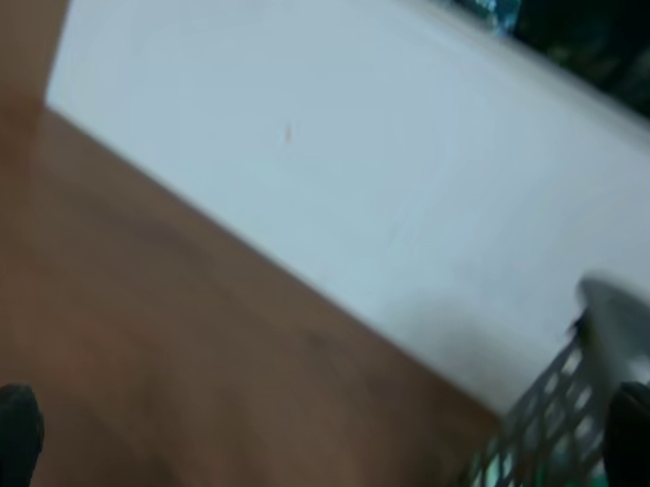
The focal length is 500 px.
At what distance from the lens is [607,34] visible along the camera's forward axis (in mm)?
697

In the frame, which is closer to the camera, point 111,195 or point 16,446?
point 16,446

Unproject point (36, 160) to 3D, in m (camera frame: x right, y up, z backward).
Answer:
(-0.374, 0.108, -0.609)

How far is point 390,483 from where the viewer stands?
0.511 m

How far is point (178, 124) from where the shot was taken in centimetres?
67.5

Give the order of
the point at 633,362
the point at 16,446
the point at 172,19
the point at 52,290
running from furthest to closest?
the point at 172,19 → the point at 52,290 → the point at 633,362 → the point at 16,446

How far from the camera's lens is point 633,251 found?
585 mm

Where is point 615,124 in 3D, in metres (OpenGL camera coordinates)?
(0.305, 0.126, -0.550)

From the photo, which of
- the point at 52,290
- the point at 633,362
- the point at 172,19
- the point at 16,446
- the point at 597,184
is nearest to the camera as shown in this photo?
the point at 16,446

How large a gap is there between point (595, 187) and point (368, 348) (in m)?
0.327

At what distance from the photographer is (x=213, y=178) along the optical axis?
2.265ft

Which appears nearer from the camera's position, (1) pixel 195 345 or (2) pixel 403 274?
(1) pixel 195 345

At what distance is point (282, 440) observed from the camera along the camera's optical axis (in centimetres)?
47.9

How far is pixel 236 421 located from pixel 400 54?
43.2 cm

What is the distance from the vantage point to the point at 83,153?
0.672 m

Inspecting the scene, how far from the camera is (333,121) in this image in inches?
24.33

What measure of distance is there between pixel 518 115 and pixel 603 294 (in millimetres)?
266

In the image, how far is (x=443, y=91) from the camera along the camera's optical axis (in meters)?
0.573

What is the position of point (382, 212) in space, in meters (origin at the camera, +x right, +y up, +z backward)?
(0.071, 0.040, -0.644)

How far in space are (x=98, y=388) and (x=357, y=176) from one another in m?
0.385

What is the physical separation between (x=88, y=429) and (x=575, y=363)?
0.369 m

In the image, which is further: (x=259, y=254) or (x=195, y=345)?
(x=259, y=254)

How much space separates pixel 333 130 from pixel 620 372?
43.0cm
